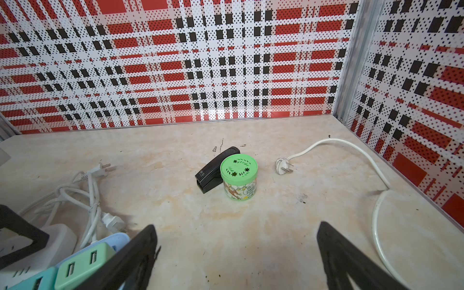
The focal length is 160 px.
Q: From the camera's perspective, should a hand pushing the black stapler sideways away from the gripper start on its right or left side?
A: Right
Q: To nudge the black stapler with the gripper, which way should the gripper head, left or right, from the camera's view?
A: Left
